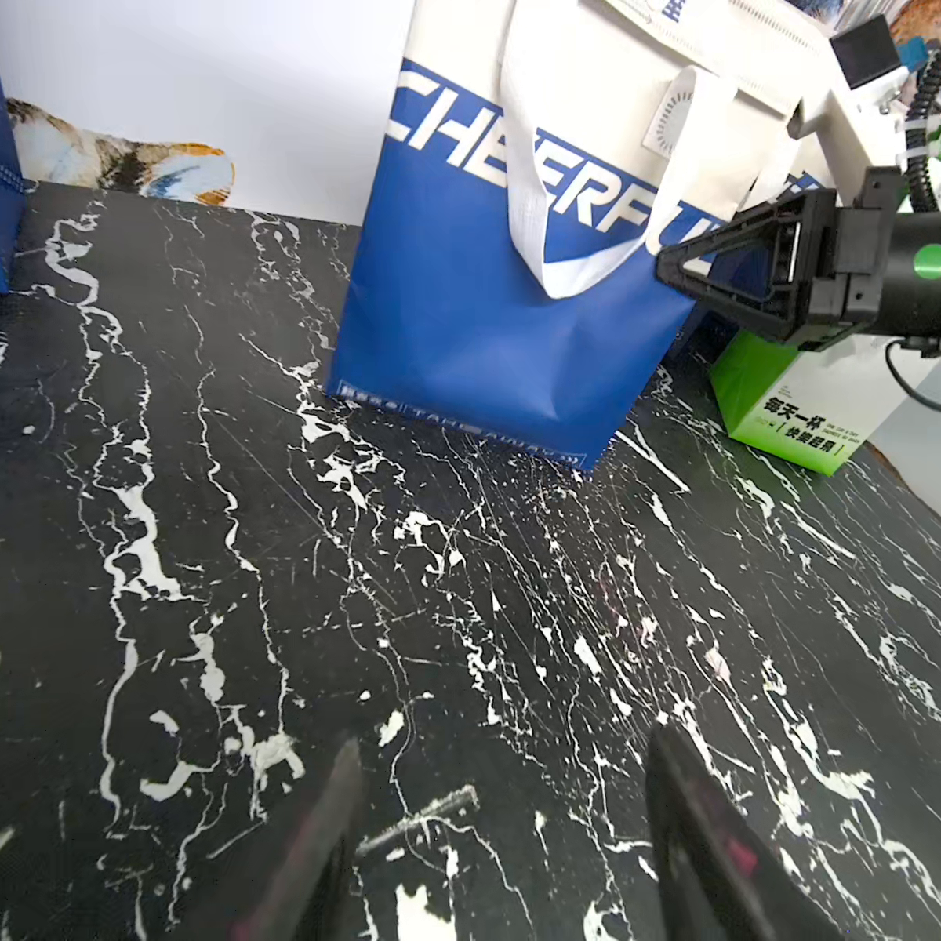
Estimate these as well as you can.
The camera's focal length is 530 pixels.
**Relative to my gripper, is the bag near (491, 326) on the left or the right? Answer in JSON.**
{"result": "left"}

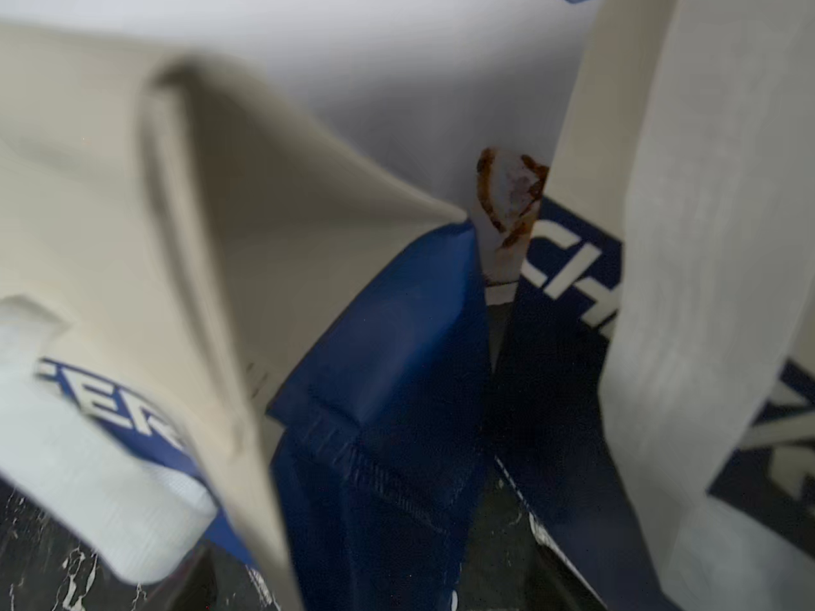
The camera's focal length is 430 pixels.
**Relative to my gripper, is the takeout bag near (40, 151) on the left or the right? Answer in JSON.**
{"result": "left"}

